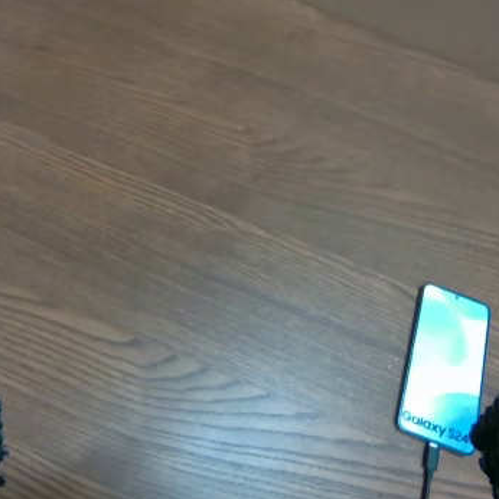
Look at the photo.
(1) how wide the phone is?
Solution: 7.5 centimetres.
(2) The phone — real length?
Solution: 15.5 centimetres.
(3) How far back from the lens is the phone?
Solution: 44.9 centimetres.
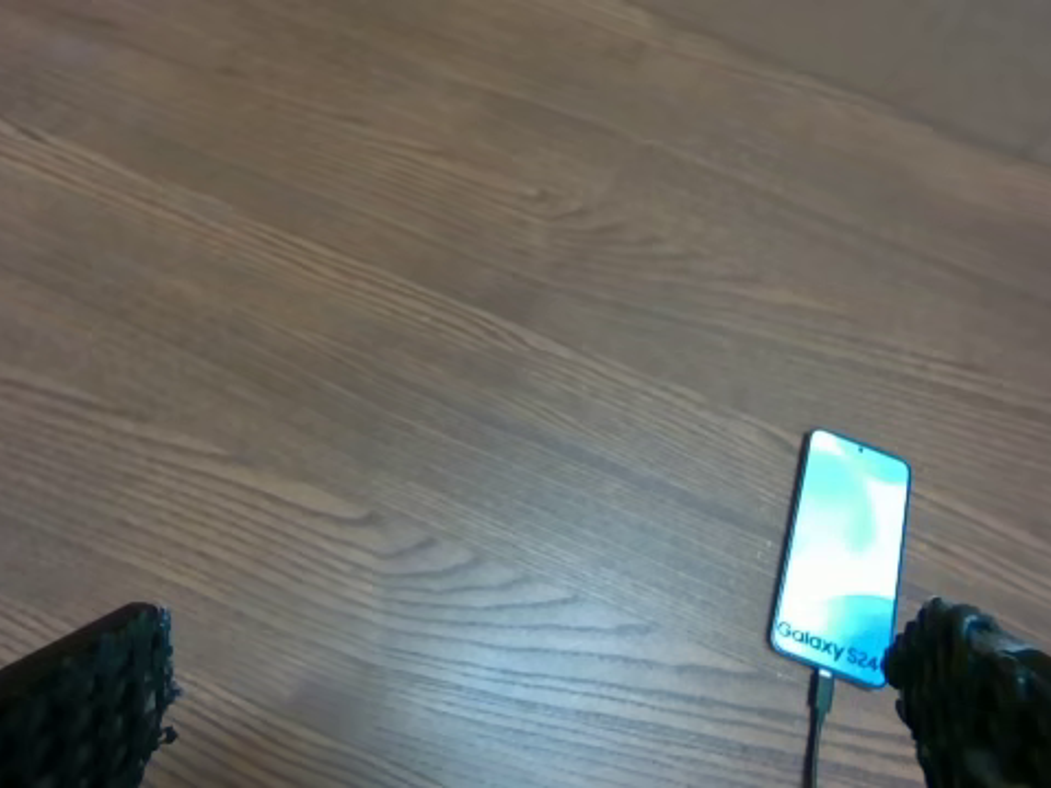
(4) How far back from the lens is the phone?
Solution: 45.2 centimetres.
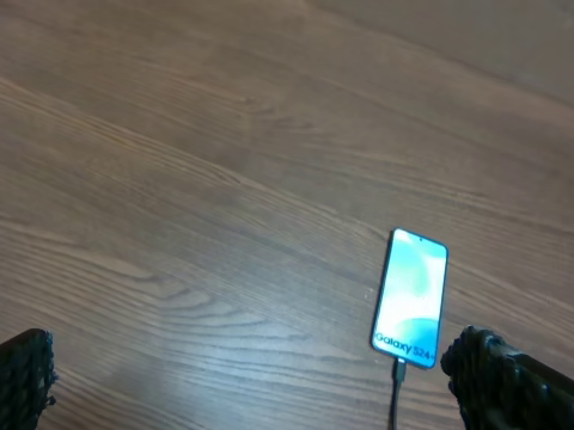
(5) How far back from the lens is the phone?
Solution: 45.0 centimetres.
